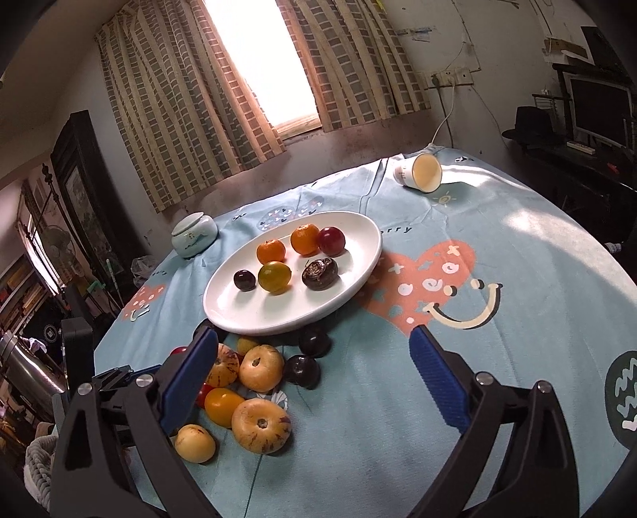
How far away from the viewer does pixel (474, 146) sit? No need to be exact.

91 centimeters

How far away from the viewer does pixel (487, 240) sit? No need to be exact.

24 centimeters

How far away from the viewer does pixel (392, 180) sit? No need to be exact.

51 centimeters

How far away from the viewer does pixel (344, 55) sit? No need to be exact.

69 centimeters

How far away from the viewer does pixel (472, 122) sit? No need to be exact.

85 centimeters

